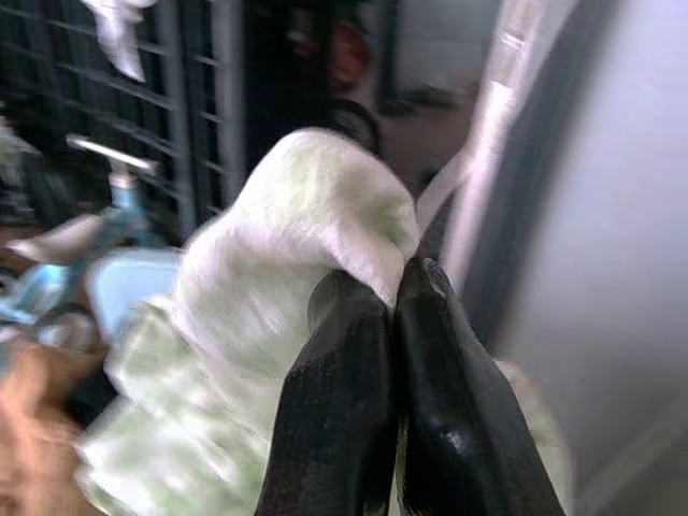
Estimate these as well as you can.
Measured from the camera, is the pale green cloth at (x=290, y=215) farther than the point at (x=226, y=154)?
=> nope
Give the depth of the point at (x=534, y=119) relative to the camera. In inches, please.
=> 24.2 in
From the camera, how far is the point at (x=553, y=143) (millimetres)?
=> 618 mm
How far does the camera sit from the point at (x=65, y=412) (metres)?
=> 0.278 m
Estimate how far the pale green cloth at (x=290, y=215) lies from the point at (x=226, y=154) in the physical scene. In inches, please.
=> 42.8 in
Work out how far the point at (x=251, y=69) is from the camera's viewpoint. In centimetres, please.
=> 97.5 cm
